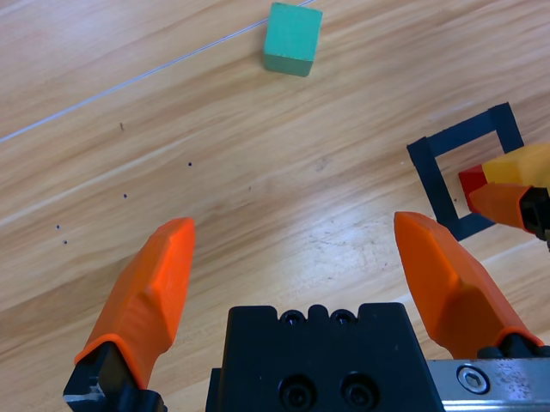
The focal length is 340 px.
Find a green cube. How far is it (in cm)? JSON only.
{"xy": [295, 25], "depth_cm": 26.2}
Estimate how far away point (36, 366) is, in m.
0.321
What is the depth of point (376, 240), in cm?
31.7
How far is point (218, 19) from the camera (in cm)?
29.9
